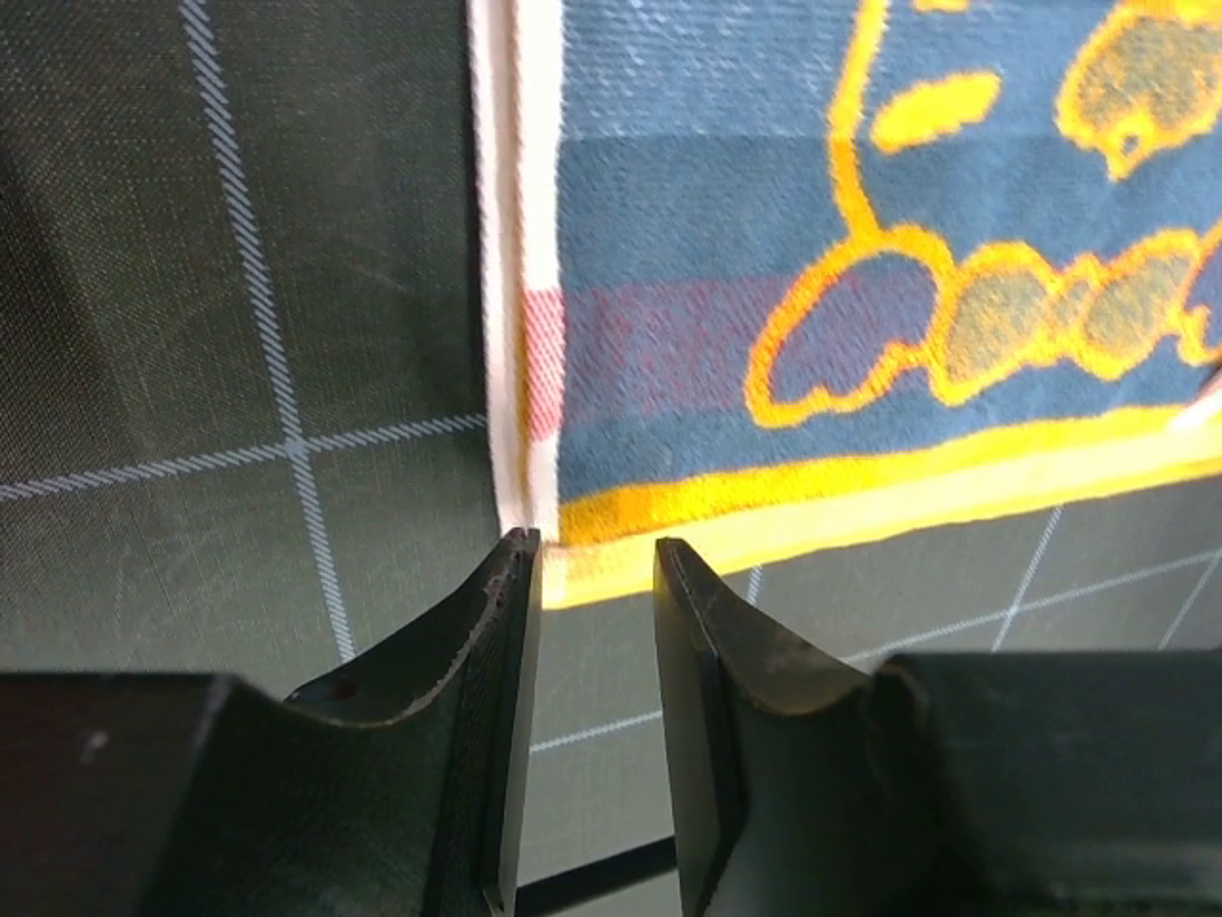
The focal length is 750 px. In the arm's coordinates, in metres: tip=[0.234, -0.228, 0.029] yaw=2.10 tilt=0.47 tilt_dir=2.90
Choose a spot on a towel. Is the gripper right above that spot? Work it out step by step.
Towel: at (846, 272)
Going straight down, the gripper lands at: (573, 514)
Offset right in the image ≈ 0.058 m
Offset up in the image ≈ 0.047 m
Image right, in the arm's axes = (cos(yaw), sin(yaw)) = (cos(2.10), sin(2.10)) = (-0.505, 0.863)
Image up, in the arm's axes = (-sin(yaw), cos(yaw)) = (-0.863, -0.505)
Move = offset right · image right + offset up · image up = 0.058 · (-0.505, 0.863) + 0.047 · (-0.863, -0.505) = (-0.070, 0.026) m
New position = tip + move = (0.234, -0.228) + (-0.070, 0.026) = (0.164, -0.202) m
Length of the move = √((-0.070)² + 0.026²) = 0.075 m
Lined up (within 0.02 m)? 0.075 ≥ 0.02, so no
